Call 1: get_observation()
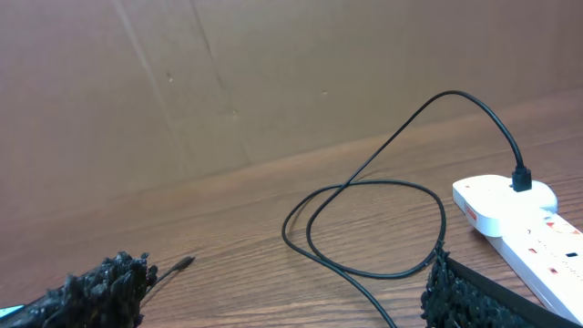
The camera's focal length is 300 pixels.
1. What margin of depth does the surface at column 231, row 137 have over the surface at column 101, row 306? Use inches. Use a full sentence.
Along the optical axis, the surface at column 231, row 137 is offset behind the surface at column 101, row 306 by 22.3 inches.
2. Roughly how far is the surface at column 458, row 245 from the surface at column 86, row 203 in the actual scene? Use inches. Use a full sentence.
The straight-line distance between the surface at column 458, row 245 and the surface at column 86, row 203 is 31.8 inches.
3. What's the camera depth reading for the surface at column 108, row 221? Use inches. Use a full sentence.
From the lens, the surface at column 108, row 221 is about 24.0 inches away.
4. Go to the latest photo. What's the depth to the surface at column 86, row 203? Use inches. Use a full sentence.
From where the picture was taken, the surface at column 86, row 203 is about 29.0 inches away.
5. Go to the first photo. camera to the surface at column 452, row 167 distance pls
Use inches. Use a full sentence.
The camera is separated from the surface at column 452, row 167 by 17.4 inches.
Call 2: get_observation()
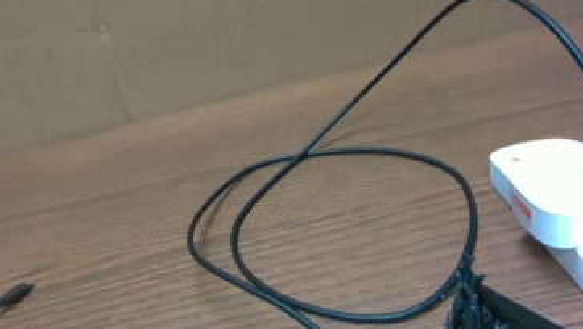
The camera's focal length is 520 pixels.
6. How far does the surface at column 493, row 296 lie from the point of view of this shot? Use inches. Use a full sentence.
From the viewpoint of this photo, the surface at column 493, row 296 is 3.7 inches away.
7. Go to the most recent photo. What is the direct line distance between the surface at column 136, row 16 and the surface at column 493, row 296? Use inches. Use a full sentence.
Measured point to point, the surface at column 136, row 16 and the surface at column 493, row 296 are 22.0 inches apart.
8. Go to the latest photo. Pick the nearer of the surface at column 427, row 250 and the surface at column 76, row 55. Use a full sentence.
The nearer to the camera, of the surface at column 427, row 250 and the surface at column 76, row 55, is the surface at column 427, row 250.
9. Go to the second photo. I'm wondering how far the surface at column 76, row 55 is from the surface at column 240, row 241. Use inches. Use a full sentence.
The surface at column 240, row 241 and the surface at column 76, row 55 sit about 13.5 inches from each other.
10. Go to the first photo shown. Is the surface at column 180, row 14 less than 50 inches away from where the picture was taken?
Yes.
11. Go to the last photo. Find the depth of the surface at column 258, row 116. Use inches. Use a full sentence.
In camera coordinates, the surface at column 258, row 116 has a depth of 22.7 inches.
